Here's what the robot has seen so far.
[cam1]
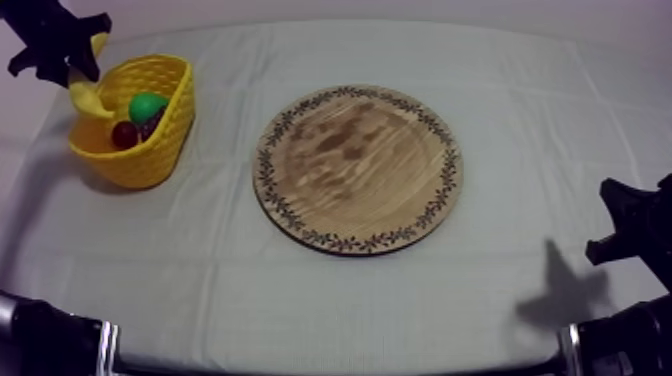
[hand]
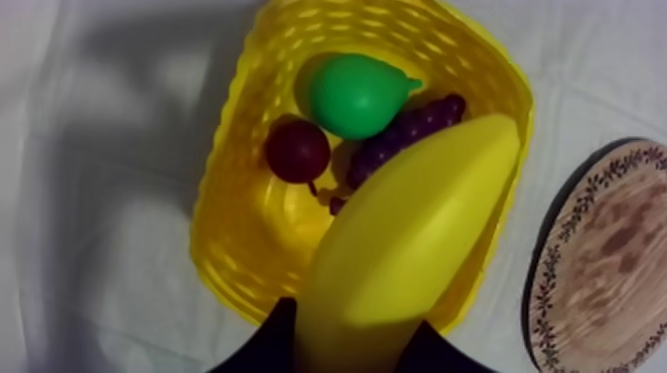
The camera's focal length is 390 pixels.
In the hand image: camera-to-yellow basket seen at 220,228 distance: 26 cm
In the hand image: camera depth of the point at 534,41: 32 cm
